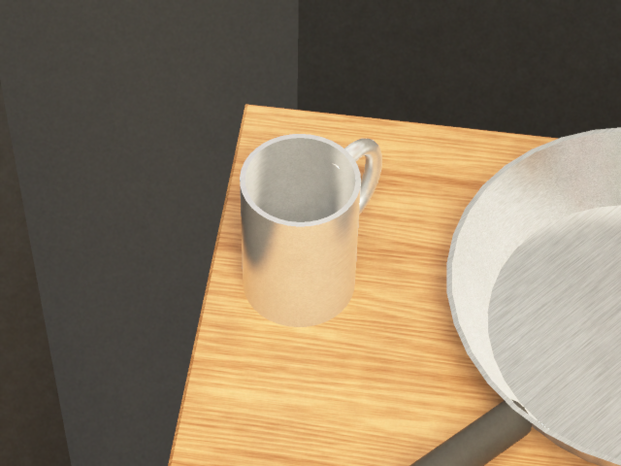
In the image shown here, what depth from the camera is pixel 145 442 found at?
2.009m

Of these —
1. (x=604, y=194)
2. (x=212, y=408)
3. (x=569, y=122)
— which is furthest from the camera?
(x=569, y=122)

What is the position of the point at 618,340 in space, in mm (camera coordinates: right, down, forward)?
(177, 62, 987)

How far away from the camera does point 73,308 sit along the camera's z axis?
2127 millimetres

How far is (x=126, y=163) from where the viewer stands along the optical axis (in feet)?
7.461

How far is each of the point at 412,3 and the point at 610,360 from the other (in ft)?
1.879

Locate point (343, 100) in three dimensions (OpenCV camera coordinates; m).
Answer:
(0.031, -0.122, 1.583)

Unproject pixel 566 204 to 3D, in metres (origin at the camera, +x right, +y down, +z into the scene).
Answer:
(0.155, -0.017, 1.041)

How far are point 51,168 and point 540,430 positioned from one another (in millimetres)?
1445

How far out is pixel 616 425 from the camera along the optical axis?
37.45 inches

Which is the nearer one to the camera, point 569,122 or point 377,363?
point 377,363

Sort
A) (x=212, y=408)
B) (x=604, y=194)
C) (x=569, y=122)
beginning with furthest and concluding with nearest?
1. (x=569, y=122)
2. (x=604, y=194)
3. (x=212, y=408)

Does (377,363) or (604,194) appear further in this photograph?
(604,194)

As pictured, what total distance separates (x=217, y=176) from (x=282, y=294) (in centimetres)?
130.0

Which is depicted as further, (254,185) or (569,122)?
(569,122)

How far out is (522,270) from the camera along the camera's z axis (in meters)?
1.017

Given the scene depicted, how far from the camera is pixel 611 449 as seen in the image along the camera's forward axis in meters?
0.941

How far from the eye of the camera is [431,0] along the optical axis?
4.826ft

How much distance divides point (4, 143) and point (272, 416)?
32.2 cm

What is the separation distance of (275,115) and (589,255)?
221 mm

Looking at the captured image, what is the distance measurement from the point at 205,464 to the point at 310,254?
0.420 ft

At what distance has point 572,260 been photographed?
1022 millimetres

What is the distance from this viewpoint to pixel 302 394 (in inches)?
38.02
